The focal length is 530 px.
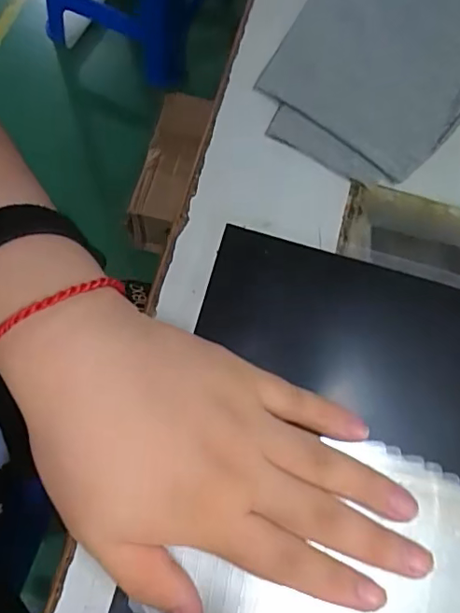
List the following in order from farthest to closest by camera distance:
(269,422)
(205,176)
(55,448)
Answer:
1. (205,176)
2. (269,422)
3. (55,448)

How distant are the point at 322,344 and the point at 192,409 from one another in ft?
0.39

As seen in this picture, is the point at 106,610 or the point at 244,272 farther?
the point at 244,272

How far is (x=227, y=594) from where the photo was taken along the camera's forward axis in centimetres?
22.2

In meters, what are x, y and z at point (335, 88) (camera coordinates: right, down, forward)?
(0.056, -0.118, 0.290)

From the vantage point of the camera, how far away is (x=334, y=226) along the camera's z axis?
287mm

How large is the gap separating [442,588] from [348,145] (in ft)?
0.70

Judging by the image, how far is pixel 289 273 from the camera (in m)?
0.28

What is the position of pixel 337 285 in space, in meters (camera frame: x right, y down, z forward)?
(0.056, -0.011, 0.287)

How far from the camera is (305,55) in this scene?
11.96 inches

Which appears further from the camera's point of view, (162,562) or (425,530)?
(425,530)

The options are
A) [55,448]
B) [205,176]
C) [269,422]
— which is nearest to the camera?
[55,448]

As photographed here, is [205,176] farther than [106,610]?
Yes

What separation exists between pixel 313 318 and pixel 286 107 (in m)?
0.12

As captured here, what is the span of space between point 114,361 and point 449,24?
27.7 cm

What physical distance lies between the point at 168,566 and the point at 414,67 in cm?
28.3

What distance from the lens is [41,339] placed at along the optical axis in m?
0.20

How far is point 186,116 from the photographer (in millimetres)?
978

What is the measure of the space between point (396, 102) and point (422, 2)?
0.227ft

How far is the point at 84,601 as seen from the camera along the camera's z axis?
0.22 meters

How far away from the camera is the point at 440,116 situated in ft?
0.99

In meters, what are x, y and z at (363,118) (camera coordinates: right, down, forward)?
(0.071, -0.102, 0.291)

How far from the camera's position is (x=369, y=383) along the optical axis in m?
0.33
